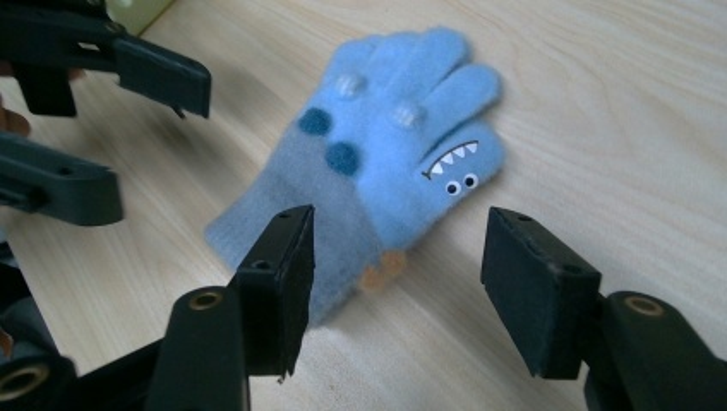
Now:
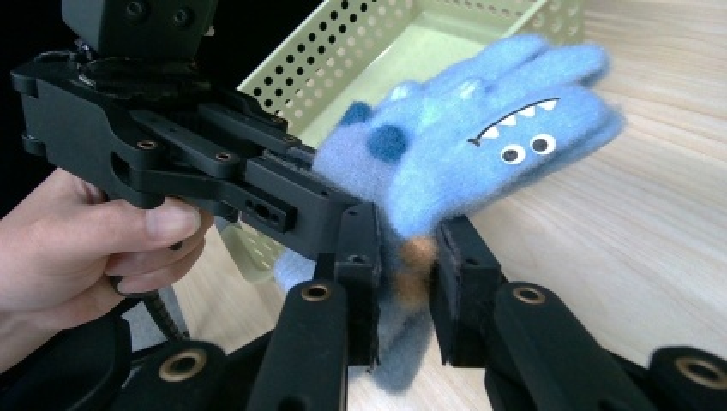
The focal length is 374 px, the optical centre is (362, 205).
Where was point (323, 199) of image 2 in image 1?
moved
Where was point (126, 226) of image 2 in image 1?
out of view
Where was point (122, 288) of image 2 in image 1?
out of view
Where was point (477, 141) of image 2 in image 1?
moved
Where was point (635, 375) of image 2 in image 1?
on the gripper
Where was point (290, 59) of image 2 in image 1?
out of view
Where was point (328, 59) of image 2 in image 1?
out of view
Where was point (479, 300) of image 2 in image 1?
on the gripper
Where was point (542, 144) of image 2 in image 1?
moved
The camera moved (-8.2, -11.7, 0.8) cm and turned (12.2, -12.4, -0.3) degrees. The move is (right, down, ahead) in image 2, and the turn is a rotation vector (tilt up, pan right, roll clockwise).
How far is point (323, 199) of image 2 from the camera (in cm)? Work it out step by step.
In image 1: it moved, so can't triangulate
Depth by eye ≈ 9.2 cm
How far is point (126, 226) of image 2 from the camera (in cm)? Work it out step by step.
In image 1: out of view, so can't triangulate
Depth by eye ≈ 13.6 cm
